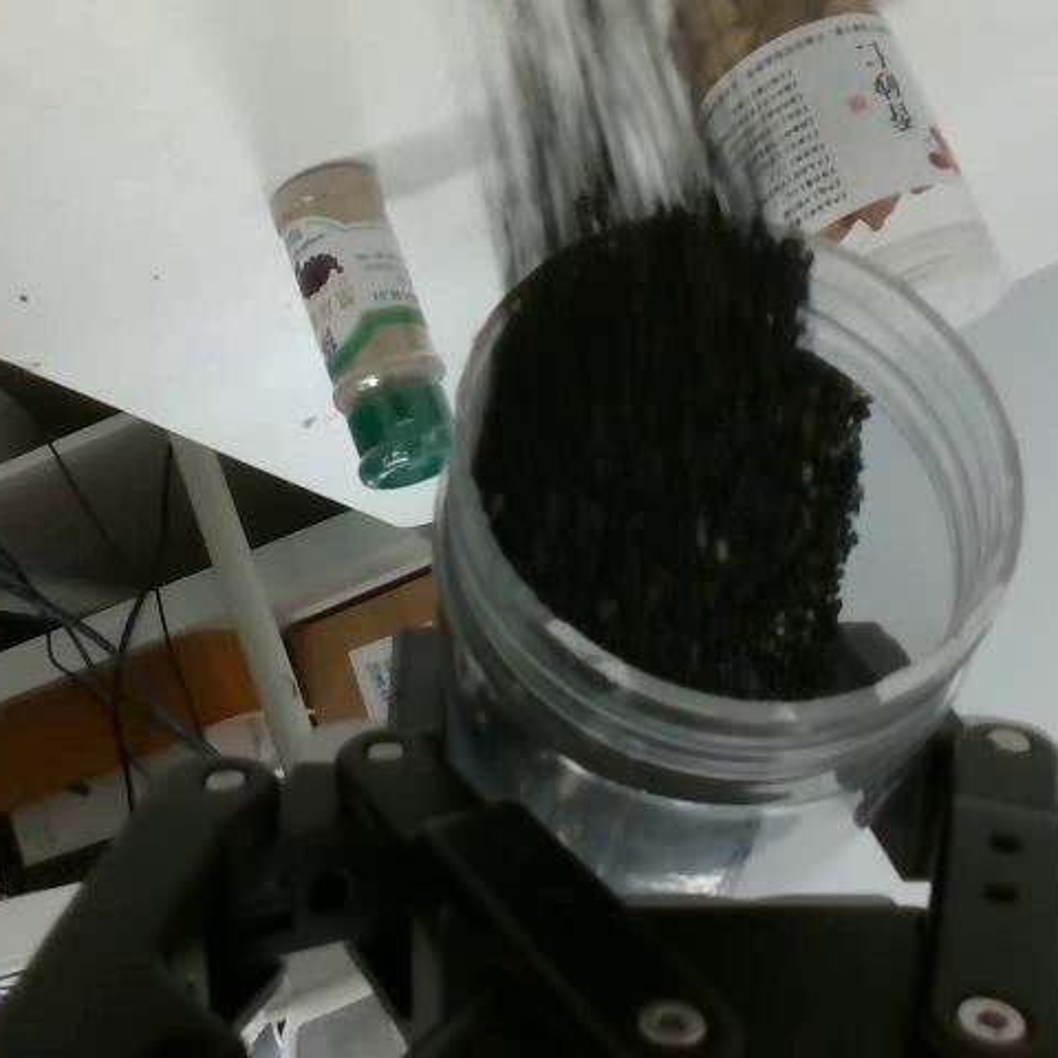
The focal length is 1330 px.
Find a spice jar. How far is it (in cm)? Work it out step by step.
Location: (331, 219)
Endpoints: (317, 167), (421, 479)
Apparent size = sqrt((421 - 317)**2 + (479 - 167)**2) = 329 px
True size ~ 10.7 cm
Depth = focal length * true size / apparent size = 1330 * 10.7 / 329 = 43.3 cm
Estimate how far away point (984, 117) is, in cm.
58.3
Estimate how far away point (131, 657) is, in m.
1.370
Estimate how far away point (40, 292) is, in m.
0.451
